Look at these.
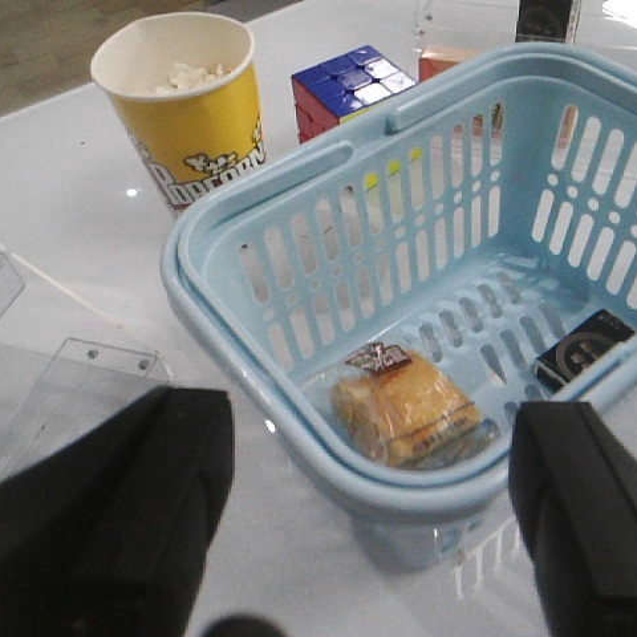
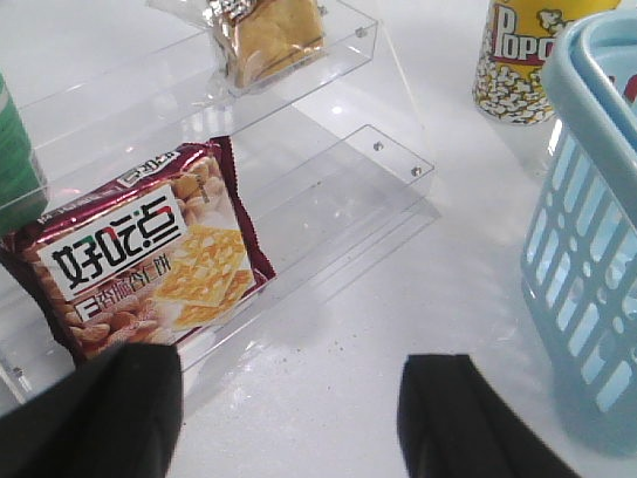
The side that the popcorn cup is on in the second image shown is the right.
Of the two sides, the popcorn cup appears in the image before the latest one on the left.
